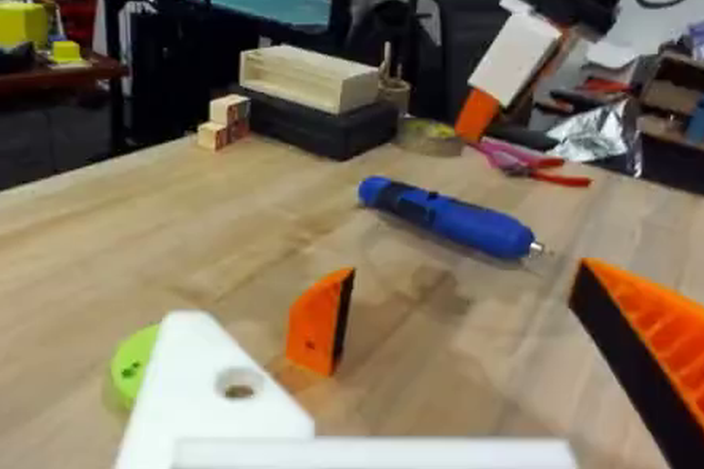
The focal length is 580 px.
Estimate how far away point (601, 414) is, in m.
0.428
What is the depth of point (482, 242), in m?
0.610
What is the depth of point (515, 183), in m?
0.828
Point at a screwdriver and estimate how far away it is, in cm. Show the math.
Location: (464, 223)
Endpoints: (360, 189), (542, 249)
Size in pixels = √((542 − 360)² + (249 − 189)²) = 192 px
Actual size ≈ 21.4 cm
Depth = focal length × actual size ÷ size in pixels = 580 × 21.4 ÷ 192 = 64.6 cm
